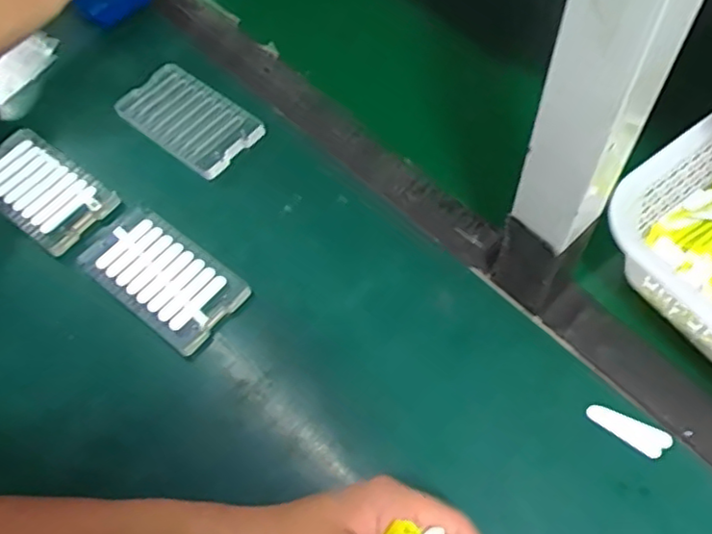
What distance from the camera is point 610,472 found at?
1.329 ft

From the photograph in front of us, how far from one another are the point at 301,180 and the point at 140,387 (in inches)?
8.03

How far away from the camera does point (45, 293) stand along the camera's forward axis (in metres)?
0.504

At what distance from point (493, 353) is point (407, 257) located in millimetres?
103

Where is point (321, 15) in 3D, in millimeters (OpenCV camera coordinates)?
(-48, -357, 912)

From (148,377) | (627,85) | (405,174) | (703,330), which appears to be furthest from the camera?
(405,174)

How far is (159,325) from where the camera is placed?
1.553ft

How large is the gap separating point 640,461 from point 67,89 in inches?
22.83

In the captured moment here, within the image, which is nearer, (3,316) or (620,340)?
(620,340)

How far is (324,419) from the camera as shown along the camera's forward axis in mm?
438

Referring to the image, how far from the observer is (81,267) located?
504 millimetres

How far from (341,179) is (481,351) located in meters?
0.190

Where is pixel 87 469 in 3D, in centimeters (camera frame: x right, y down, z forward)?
(-18.4, 13.9, 45.1)

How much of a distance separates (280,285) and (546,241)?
214 millimetres

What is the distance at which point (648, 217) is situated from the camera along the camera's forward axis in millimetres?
455

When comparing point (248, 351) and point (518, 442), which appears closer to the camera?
point (518, 442)

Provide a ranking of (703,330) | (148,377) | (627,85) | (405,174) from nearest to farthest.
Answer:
(627,85), (703,330), (148,377), (405,174)

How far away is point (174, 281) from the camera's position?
1.598 ft

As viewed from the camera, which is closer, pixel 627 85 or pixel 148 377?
pixel 627 85

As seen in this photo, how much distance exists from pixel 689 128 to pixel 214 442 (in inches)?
15.65

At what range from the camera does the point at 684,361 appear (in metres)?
0.432

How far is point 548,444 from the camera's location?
0.417m

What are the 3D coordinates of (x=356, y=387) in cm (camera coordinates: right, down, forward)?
(0.1, 8.4, 44.6)
